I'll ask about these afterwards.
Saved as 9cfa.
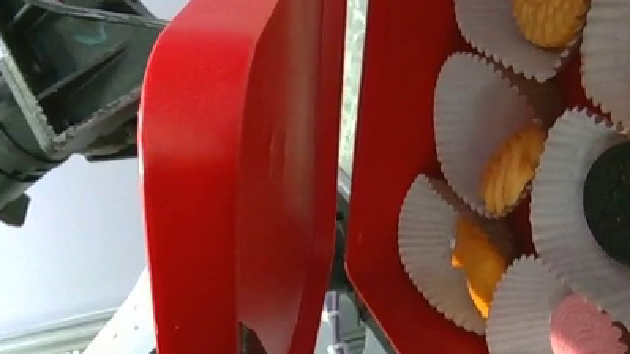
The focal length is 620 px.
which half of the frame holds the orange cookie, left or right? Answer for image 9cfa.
right

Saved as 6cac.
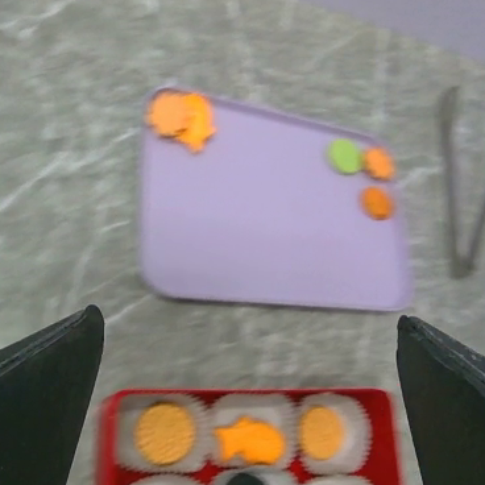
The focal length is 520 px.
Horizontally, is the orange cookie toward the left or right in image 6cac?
left

